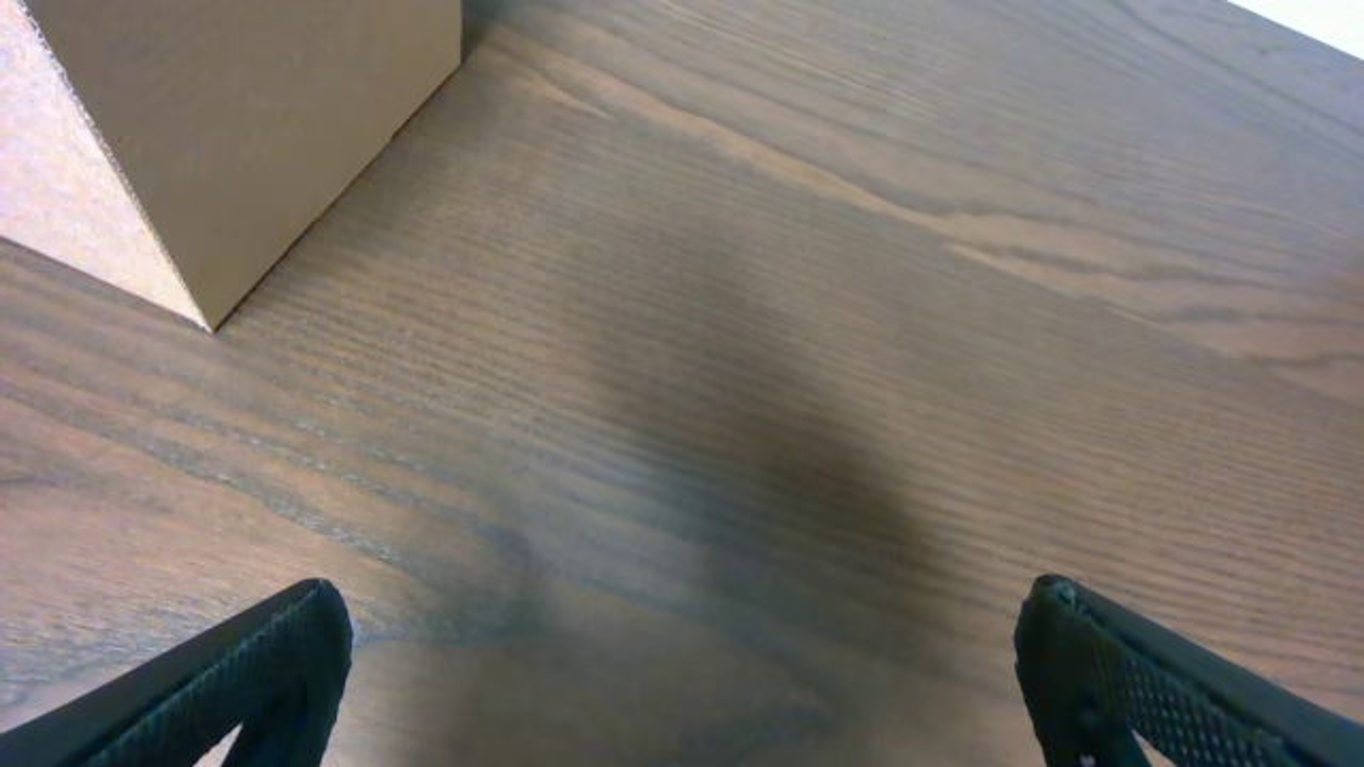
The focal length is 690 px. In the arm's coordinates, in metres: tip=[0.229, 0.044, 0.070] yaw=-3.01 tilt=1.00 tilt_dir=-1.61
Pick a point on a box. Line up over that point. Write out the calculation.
Box: pixel (201, 113)
Spot straight below the gripper: (589, 705)
Offset right in the image ≈ -0.102 m
Offset up in the image ≈ 0.109 m
Image right, in the arm's axes = (cos(yaw), sin(yaw)) = (cos(-3.01), sin(-3.01)) = (-0.991, -0.131)
Image up, in the arm's axes = (-sin(yaw), cos(yaw)) = (0.131, -0.991)
Move = offset right × image right + offset up × image up = -0.102 × (-0.991, -0.131) + 0.109 × (0.131, -0.991) = (0.115, -0.095) m
Goal = tip + move = (0.229, 0.044) + (0.115, -0.095) = (0.344, -0.051) m
Length of the move = √(0.115² + (-0.095)²) = 0.149 m
Lined up to begin with (within 0.02 m)? 0.149 ≥ 0.02, so no
